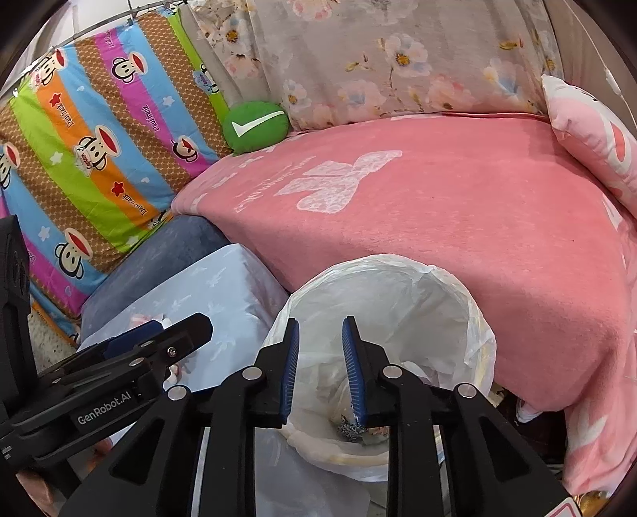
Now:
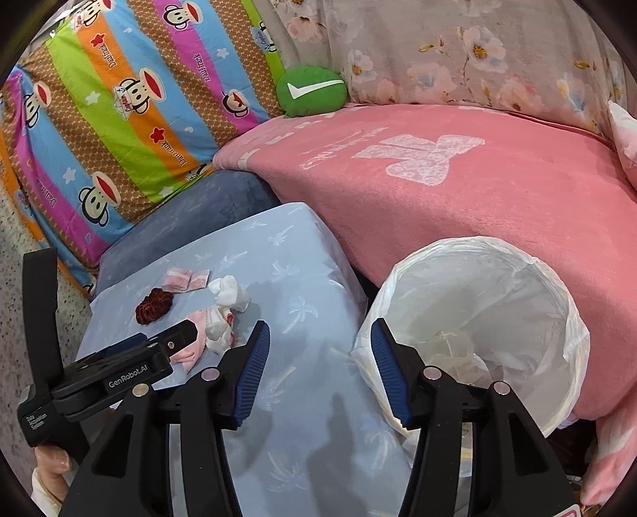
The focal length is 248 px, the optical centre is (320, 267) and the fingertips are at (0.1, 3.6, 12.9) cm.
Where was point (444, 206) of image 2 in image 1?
[340, 231]
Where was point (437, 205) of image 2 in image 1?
[335, 231]
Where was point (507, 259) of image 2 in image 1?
[404, 271]
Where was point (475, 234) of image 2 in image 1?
[370, 253]
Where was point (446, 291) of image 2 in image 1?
[357, 309]
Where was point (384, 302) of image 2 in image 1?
[278, 330]
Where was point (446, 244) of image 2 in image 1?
[339, 268]
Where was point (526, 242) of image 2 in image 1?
[420, 252]
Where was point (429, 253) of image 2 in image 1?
[323, 280]
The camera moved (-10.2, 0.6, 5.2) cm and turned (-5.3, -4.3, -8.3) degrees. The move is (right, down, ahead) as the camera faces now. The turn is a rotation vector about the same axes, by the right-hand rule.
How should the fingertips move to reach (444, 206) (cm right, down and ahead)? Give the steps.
Match in image 1: (340, 231)
Lens distortion: too large to triangulate
Depth ≈ 29.9 cm
Right of the camera ≈ 16.9 cm
Down from the camera ≈ -8.4 cm
Offset = (right, down, depth) − fingertips = (16.9, -8.4, 29.9) − (0.1, 3.6, 12.9) = (16.8, -12.0, 17.0) cm
Is that point where the fingertips would close? no
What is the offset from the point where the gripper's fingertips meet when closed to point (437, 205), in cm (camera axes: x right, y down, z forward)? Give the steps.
Match in image 1: (335, 231)
Lens distortion: too large to triangulate
Depth ≈ 30.6 cm
Right of the camera ≈ 16.1 cm
Down from the camera ≈ -8.6 cm
Offset = (right, down, depth) − fingertips = (16.1, -8.6, 30.6) − (0.1, 3.6, 12.9) = (16.0, -12.2, 17.7) cm
Is that point where the fingertips would close? no
